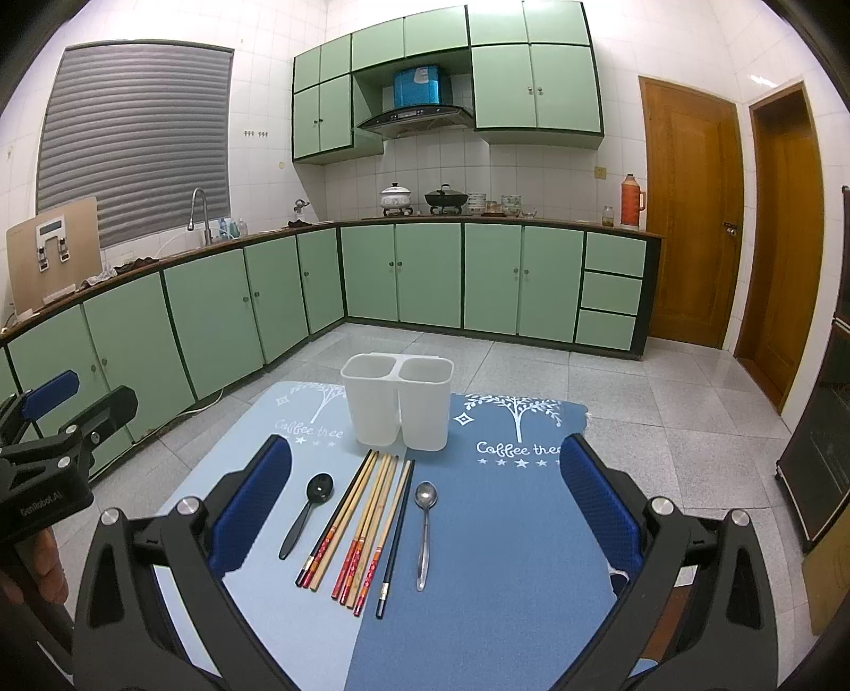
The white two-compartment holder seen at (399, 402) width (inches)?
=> around 5.7 inches
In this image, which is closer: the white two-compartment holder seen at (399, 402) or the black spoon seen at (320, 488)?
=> the black spoon
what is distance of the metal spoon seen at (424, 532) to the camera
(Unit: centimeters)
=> around 33.3 centimeters
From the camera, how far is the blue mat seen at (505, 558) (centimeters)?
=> around 29.5 centimeters
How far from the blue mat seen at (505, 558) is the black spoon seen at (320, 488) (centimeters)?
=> around 24.5 centimeters
